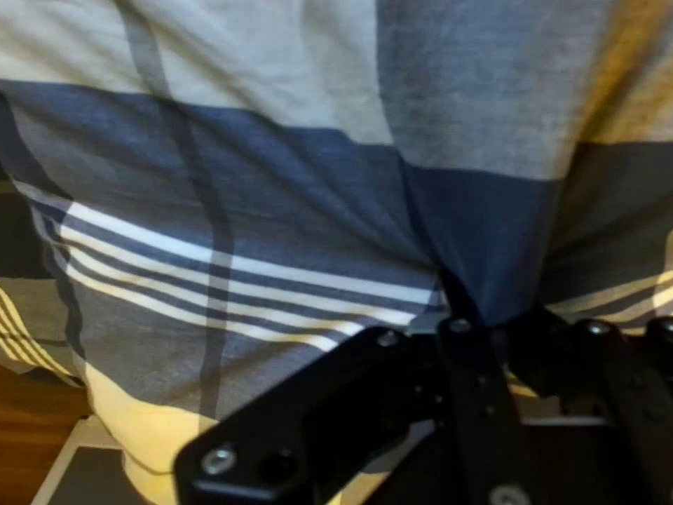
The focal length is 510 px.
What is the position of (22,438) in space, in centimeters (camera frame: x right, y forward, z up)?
(-109.3, 189.3, -65.3)

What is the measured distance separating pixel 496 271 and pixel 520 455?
0.063 m

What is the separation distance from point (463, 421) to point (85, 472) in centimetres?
186.8

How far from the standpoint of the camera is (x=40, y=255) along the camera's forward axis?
39.6 centimetres

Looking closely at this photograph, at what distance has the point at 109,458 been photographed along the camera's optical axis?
5.471 ft

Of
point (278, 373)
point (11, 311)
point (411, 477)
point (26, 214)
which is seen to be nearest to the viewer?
point (411, 477)

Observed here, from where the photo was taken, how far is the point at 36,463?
6.543 ft

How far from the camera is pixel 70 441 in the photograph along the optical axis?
67.89 inches

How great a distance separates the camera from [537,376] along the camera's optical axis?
0.363 feet

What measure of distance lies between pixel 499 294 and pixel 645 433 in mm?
58

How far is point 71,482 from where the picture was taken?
64.38 inches

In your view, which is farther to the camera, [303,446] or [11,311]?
[11,311]

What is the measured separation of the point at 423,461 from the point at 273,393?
1.28 inches

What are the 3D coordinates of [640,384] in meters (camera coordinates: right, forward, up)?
(0.056, 0.091, -0.024)

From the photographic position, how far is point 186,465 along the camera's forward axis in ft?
0.276

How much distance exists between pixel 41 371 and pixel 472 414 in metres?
0.555

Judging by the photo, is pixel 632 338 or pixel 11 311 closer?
pixel 632 338

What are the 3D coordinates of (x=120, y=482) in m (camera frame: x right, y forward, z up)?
(-0.651, 1.611, -0.698)

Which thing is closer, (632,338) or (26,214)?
(632,338)

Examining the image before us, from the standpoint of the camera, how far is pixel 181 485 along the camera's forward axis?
0.263 feet

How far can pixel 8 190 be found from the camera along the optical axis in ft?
1.196

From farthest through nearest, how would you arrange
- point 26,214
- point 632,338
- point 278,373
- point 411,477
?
1. point 26,214
2. point 278,373
3. point 632,338
4. point 411,477
